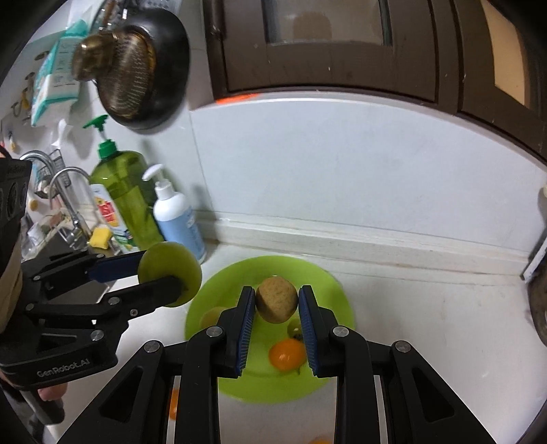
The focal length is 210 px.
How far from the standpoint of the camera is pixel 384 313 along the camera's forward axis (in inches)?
10.14

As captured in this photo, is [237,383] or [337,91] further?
[337,91]

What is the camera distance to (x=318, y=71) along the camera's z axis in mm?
235

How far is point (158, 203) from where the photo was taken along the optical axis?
28.2 centimetres

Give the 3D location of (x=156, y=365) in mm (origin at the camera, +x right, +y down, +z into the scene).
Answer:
(-42, 46, 55)

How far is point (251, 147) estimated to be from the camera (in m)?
0.277

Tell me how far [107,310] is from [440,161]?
0.356 metres

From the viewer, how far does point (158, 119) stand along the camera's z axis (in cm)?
25.9

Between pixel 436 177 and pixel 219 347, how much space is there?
0.311 meters

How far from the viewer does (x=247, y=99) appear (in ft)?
0.803

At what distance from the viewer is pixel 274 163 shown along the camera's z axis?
285 millimetres

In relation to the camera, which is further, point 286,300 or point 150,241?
point 150,241

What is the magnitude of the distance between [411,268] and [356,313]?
0.141 m

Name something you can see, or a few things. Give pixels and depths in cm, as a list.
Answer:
- small brown fruit (276,300): 11.4 cm

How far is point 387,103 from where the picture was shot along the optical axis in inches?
7.78

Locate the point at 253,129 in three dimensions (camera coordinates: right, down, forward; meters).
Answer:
(-0.031, -0.142, 0.259)

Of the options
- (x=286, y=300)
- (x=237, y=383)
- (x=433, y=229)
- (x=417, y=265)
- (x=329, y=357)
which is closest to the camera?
(x=329, y=357)

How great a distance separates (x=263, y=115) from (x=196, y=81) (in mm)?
133
